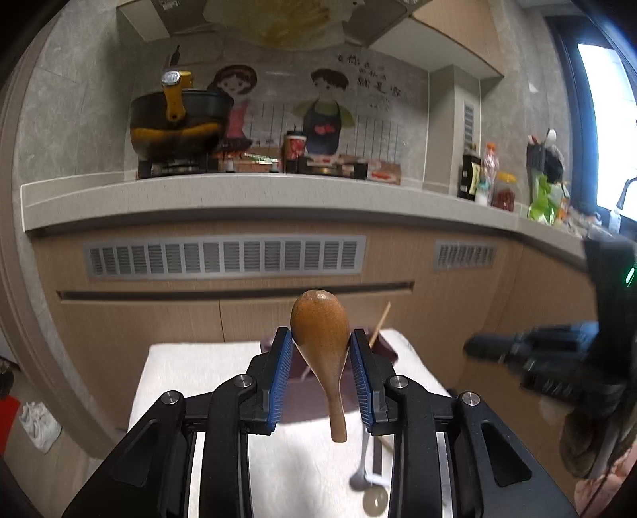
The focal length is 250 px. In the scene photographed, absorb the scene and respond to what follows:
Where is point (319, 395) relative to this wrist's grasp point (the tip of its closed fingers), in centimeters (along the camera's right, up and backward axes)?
(0.1, -13.6, -17.0)

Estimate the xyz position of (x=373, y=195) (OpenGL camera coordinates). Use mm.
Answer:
(100, 136, -427)

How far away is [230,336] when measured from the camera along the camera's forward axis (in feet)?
1.580

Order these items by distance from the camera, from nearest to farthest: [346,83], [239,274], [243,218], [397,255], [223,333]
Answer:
[243,218] → [239,274] → [223,333] → [397,255] → [346,83]

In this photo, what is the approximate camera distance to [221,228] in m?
0.400

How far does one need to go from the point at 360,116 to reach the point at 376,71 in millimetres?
268

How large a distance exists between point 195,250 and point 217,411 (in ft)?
1.295

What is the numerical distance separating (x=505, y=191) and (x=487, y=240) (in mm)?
377

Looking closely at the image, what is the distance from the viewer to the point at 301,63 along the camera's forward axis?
0.748 meters

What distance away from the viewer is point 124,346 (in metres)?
0.415

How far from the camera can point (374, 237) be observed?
488 millimetres

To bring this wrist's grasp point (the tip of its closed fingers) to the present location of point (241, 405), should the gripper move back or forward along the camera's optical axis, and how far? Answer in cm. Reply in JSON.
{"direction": "back", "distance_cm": 6.1}

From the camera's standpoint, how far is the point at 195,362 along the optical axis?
401 millimetres

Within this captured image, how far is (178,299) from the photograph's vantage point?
43.1 centimetres

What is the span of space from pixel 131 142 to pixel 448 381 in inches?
53.30

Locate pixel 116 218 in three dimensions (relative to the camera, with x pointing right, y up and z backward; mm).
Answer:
(-373, 93, -329)

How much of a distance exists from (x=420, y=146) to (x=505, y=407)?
3.922 ft

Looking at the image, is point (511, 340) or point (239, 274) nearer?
point (511, 340)

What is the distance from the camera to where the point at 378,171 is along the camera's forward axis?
3.342 ft

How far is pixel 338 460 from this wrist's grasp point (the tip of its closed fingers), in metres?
0.261

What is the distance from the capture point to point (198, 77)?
661 millimetres

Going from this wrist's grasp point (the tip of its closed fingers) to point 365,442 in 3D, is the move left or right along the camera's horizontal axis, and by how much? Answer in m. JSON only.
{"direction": "right", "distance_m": 0.068}

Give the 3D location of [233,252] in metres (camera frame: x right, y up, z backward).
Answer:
(-0.154, 0.031, -0.421)

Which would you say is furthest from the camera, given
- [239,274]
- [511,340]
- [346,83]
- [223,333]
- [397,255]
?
[346,83]

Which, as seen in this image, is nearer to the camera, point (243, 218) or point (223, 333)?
point (243, 218)

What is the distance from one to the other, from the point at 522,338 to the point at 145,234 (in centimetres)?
54.3

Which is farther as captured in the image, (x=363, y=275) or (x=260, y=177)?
(x=363, y=275)
